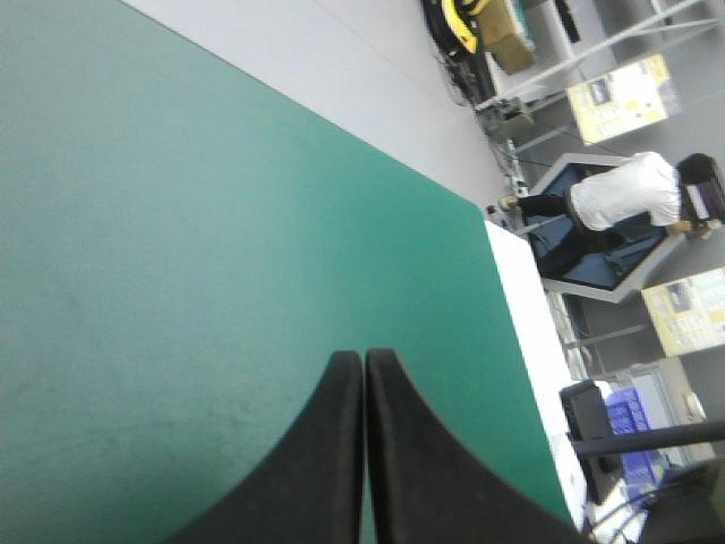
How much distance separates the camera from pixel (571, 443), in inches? Roughly 48.3 inches
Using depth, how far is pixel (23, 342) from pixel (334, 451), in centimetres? Roughly 28.1 centimetres
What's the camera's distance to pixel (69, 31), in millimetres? Roughly 398 millimetres
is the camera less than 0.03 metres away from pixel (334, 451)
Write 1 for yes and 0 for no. 0
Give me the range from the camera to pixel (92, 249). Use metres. Roughly 0.351 metres
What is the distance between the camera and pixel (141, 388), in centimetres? Roughly 34.6 centimetres
